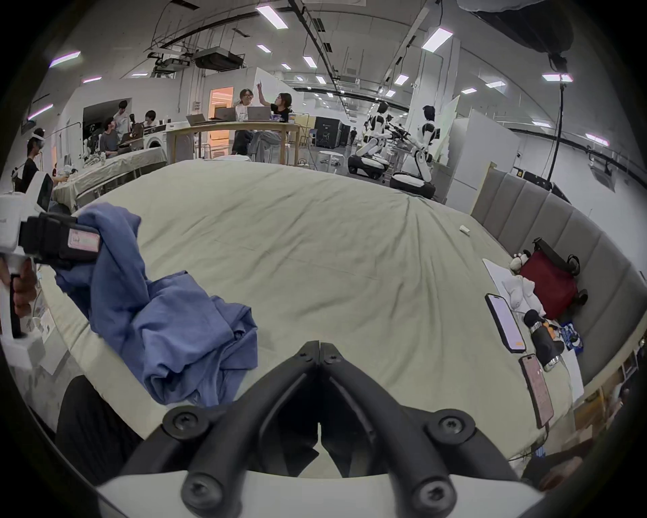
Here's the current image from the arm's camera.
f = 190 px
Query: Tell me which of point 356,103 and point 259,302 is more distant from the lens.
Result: point 356,103
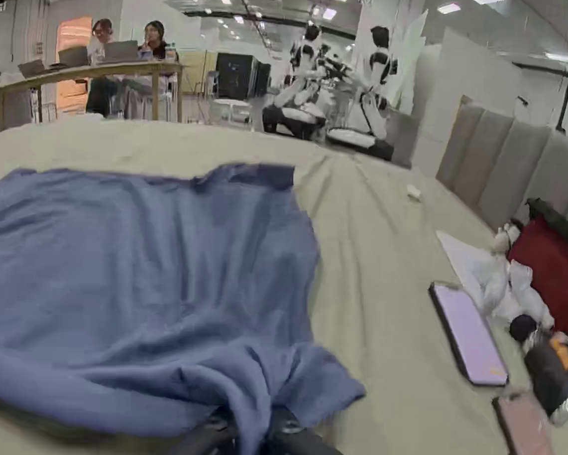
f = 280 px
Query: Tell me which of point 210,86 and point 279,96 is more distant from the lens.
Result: point 210,86
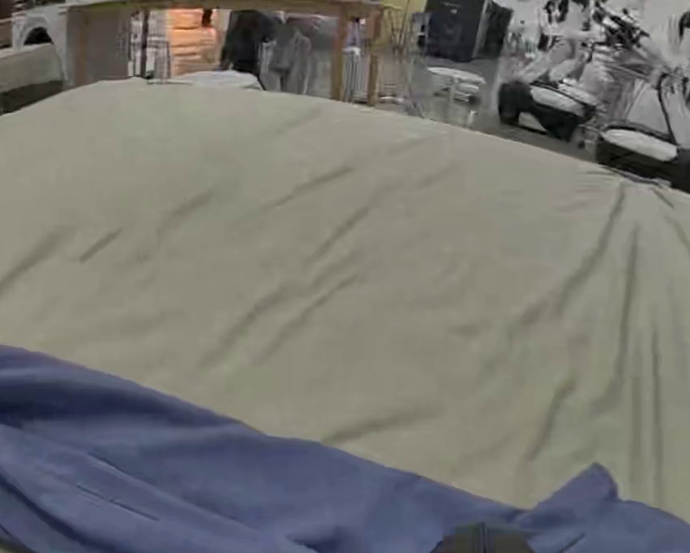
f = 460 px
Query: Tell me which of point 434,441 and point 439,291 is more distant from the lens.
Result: point 439,291
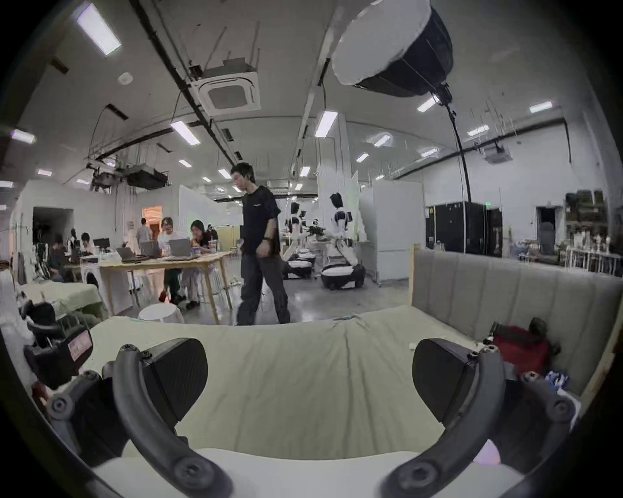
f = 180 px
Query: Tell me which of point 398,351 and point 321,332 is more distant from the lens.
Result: point 321,332
